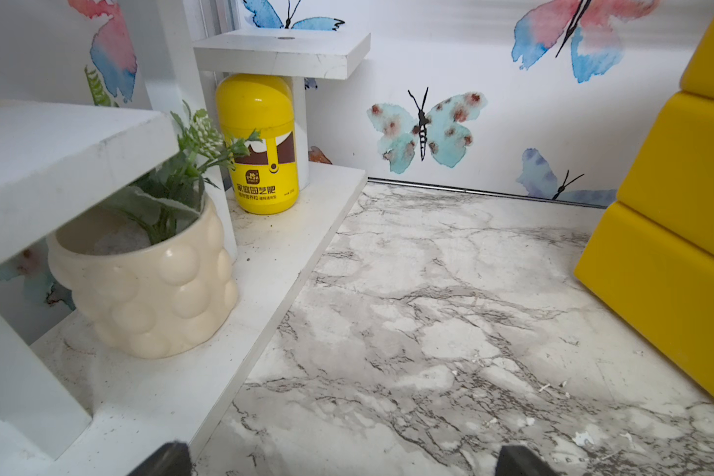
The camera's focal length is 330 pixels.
<question>Relative to the gripper, is the marble on the left?</question>
<answer>Nope.</answer>
